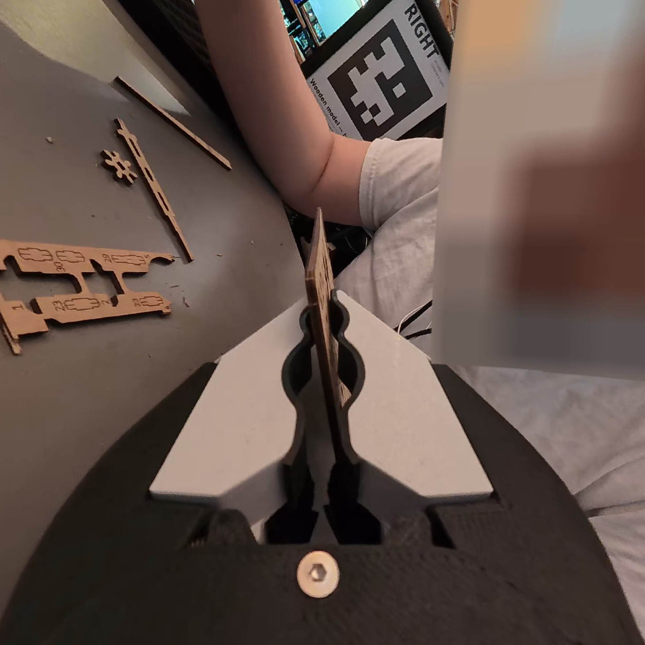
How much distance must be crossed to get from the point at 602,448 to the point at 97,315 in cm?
35.4

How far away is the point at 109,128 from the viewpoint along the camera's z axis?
18.2 cm

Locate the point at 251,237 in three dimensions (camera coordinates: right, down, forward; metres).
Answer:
(-0.056, -0.067, 0.285)

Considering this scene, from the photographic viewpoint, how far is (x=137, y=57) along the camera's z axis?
244 mm

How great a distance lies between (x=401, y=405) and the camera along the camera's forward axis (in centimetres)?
8.1

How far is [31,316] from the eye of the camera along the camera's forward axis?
10.6 centimetres

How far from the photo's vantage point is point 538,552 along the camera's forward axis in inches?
2.17

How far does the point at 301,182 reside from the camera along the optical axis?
395 mm

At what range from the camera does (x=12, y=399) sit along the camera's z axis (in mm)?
95

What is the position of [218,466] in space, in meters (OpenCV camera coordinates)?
(-0.020, 0.028, 0.069)

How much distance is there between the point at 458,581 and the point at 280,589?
0.025 m

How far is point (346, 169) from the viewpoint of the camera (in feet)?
1.347

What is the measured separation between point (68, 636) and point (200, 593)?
16mm

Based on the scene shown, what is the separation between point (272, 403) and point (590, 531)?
6.3 centimetres

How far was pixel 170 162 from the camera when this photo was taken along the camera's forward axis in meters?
0.223

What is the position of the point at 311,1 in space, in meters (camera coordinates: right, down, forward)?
(-0.133, -4.108, 4.611)
